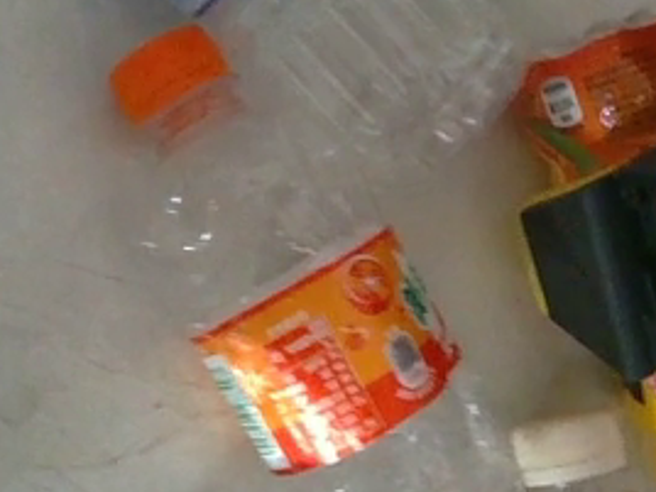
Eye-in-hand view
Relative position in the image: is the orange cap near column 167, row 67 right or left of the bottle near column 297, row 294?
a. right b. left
b

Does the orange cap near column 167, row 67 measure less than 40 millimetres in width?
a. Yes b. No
a

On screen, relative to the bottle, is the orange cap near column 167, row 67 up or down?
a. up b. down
a

